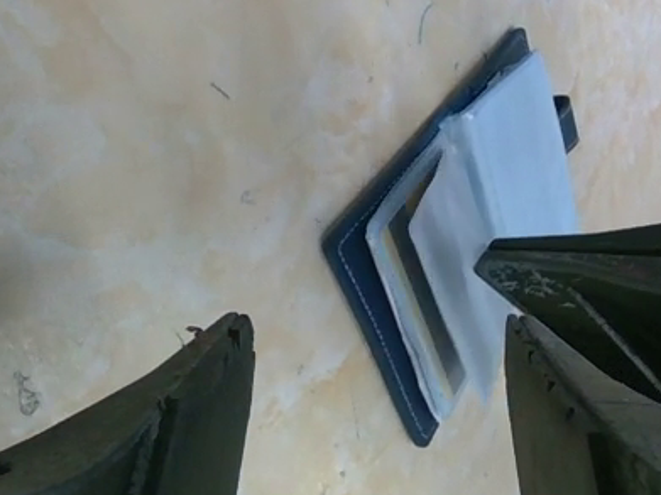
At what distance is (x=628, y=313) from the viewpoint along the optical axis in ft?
0.784

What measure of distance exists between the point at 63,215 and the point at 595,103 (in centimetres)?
32.2

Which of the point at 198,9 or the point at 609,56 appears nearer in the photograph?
the point at 198,9

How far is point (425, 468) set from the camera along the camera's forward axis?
29.6 centimetres

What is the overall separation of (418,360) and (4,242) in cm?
15.8

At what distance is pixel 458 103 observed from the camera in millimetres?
287

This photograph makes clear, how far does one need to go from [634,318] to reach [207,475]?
0.574ft

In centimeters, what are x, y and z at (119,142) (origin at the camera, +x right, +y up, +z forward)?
(-5.1, 2.5, 17.9)

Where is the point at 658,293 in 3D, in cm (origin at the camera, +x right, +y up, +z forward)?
(10.1, -1.4, 21.9)

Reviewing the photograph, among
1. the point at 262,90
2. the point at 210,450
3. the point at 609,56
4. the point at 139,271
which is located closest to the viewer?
the point at 210,450

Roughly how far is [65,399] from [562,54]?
293 mm

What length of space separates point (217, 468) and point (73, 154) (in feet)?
0.289

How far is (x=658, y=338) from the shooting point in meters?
0.238

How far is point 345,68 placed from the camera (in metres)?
0.239

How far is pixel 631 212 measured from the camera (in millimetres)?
459

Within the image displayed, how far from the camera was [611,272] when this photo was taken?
0.755ft

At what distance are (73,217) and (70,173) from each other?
1.0cm

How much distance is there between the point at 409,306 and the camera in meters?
0.265

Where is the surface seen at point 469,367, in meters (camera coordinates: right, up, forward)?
(0.059, -0.050, 0.306)

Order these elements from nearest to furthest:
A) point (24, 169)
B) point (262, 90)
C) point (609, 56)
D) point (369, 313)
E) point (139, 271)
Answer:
point (24, 169) < point (139, 271) < point (262, 90) < point (369, 313) < point (609, 56)

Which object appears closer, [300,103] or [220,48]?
[220,48]

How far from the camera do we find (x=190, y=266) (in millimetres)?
198

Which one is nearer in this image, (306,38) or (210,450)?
(210,450)
